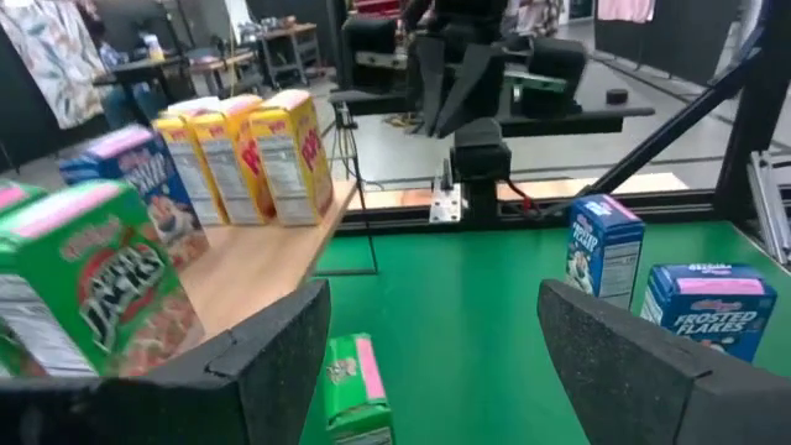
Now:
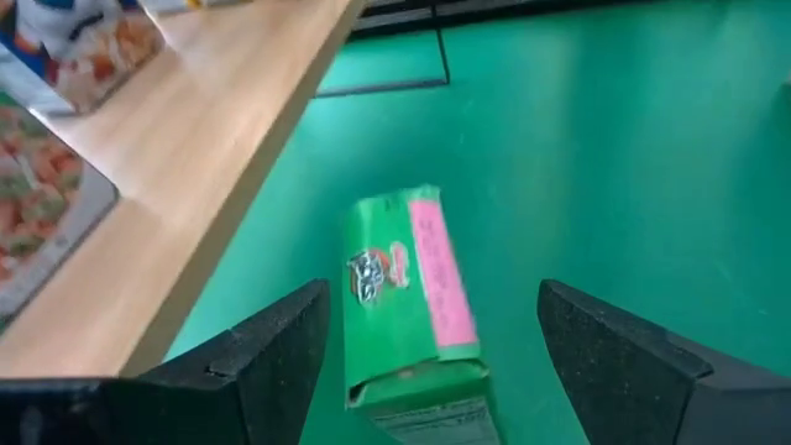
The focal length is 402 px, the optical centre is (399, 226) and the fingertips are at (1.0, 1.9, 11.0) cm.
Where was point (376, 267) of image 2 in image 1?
[341, 368]
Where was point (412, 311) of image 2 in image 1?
[356, 384]
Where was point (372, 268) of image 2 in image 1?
[339, 368]
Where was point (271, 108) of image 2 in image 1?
[287, 290]
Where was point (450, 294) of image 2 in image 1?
[374, 377]
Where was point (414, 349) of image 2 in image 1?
[357, 399]
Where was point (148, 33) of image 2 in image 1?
[202, 242]
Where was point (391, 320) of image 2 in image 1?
[346, 388]
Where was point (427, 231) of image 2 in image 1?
[364, 352]
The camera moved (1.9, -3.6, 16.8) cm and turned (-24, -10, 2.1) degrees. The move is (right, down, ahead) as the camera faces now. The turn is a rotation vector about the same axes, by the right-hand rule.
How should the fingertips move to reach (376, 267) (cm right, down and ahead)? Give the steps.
Same point in image 1: (341, 368)
Lens distortion: small
Without the rotation = (341, 368) rotated by (24, 10, -2.1) degrees = (416, 194)
Parallax in y = 194 - 267 = -73 px
Pixels from centre = 194 - 226 = -32 px
Depth = (focal length * move down - pixels from centre * move ahead) / parallax = (402 * (-3.6) - (-32) * 16.8) / (-73) = (-1447.2 - (-537.6)) / (-73) = -909.6 / (-73) = 12.5 cm
Right of the camera = (x - centre x) * depth / focal length = (376 - 399) * 12.5 / 402 = -0.7 cm
Down from the camera = (y - centre y) * depth / focal length = (267 - 226) * 12.5 / 402 = 1.3 cm
From the fingertips = (right, down, depth) - fingertips = (-0.7, 1.3, 12.5) - (1.0, 1.9, 11.0) = (-1.7, -0.6, 1.5) cm
Would closing now pinch that exact spot? no
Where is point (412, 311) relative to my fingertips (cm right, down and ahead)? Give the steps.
Same point in image 1: (356, 384)
Lens distortion: small
Without the rotation = (356, 384) rotated by (24, 10, -2.1) degrees = (430, 208)
Parallax in y = 208 - 311 = -103 px
Pixels from centre = 208 - 226 = -18 px
Depth = (focal length * move down - pixels from centre * move ahead) / parallax = (402 * (-3.6) - (-18) * 16.8) / (-103) = (-1447.2 - (-302.4)) / (-103) = -1144.8 / (-103) = 11.1 cm
Right of the camera = (x - centre x) * depth / focal length = (412 - 399) * 11.1 / 402 = 0.4 cm
Down from the camera = (y - centre y) * depth / focal length = (311 - 226) * 11.1 / 402 = 2.3 cm
From the fingertips = (right, down, depth) - fingertips = (0.4, 2.3, 11.1) - (1.0, 1.9, 11.0) = (-0.6, 0.4, 0.1) cm
Would closing now pinch that exact spot? yes
